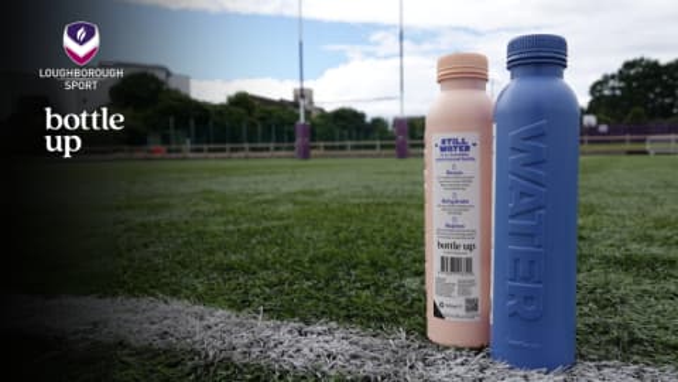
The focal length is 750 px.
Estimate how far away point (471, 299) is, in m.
0.57
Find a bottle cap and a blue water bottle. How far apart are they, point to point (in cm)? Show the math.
Bottle cap: pixel (537, 50), depth ≈ 52.1 cm
Blue water bottle: pixel (536, 210), depth ≈ 51.6 cm
Difference in the image plane ≈ 11.1 cm
Depth difference = 52.1 - 51.6 = 0.5 cm
Straight-line distance = √(difference in the image plane² + depth difference²) = √(11.1² + 0.5²) = 11.1 cm
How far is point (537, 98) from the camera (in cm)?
51.4
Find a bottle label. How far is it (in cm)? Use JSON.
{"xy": [456, 225], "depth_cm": 56.5}
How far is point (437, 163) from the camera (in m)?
0.57
